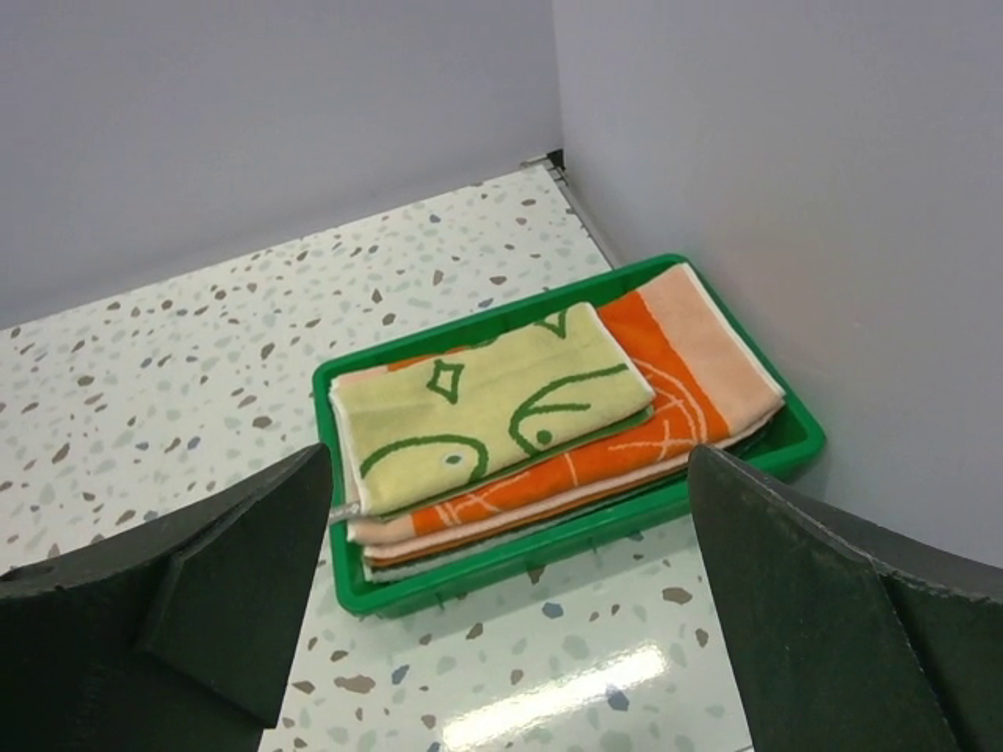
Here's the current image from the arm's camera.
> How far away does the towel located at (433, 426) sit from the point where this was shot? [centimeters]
50.5cm.
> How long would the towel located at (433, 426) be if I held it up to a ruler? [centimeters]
24.5cm.
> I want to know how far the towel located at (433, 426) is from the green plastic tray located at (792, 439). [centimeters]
28.1cm.
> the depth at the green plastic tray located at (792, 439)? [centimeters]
46.9cm.
